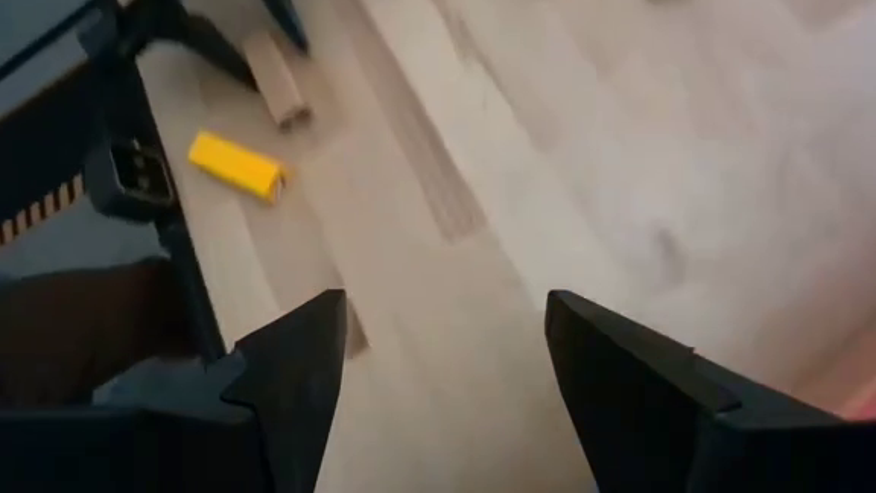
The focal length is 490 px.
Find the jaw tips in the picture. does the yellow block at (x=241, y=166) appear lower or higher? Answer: higher
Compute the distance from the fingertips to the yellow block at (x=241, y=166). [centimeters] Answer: 24.7 centimetres
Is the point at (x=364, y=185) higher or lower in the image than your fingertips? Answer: higher
